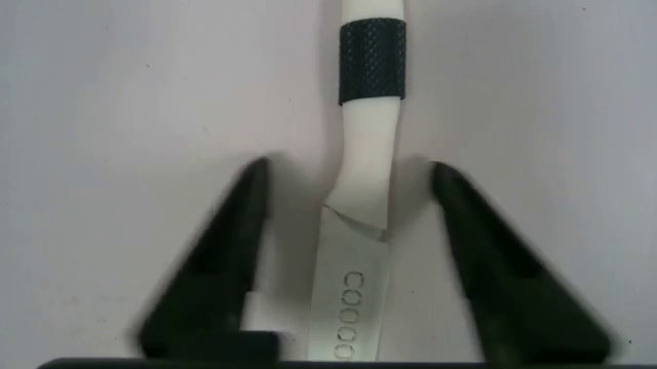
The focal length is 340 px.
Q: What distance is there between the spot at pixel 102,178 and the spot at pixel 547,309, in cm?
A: 14.0 cm
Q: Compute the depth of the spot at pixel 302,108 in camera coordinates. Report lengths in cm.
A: 12.2 cm
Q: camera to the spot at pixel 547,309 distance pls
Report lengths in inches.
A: 2.8 in
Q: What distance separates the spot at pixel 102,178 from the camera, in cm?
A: 12.1 cm
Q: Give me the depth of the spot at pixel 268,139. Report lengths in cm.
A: 12.2 cm
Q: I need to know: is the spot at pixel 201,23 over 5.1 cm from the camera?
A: yes
